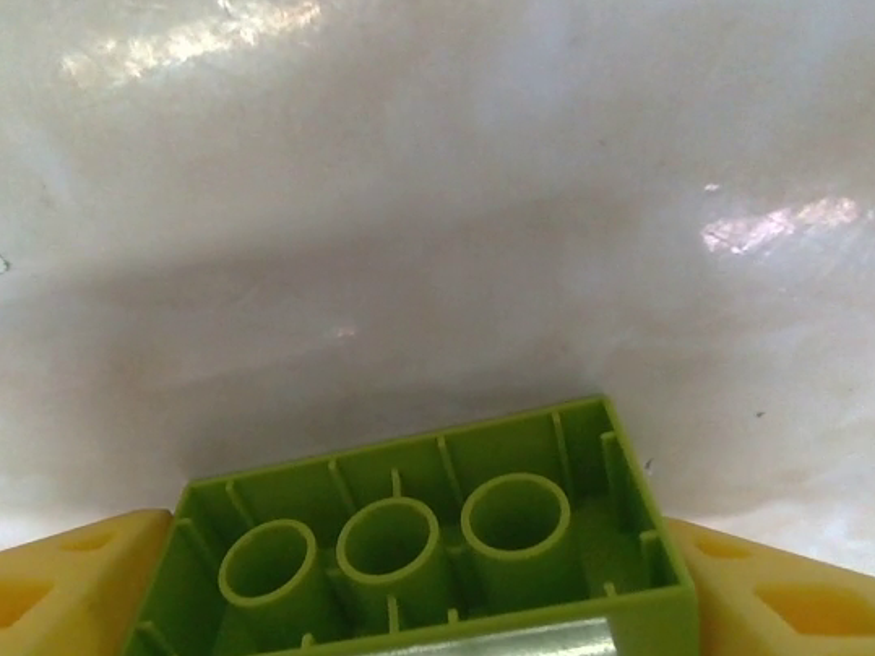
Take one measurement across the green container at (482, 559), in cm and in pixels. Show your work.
Physical size ≈ 6.3 cm
Edge pixels: (164, 548), (672, 548)
Size in the image = 672 - 164 = 508 px
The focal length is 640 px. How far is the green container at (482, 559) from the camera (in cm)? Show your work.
Depth = focal length · physical size / size in the image = 640 · 6.3 / 508 = 7.9 cm
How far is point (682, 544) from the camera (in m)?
0.080
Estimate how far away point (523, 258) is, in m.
0.078
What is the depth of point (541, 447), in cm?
8.7
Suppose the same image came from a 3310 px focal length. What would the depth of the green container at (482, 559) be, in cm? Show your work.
Depth = focal length · physical size / size in the image = 3310 · 6.3 / 508 = 41.0 cm
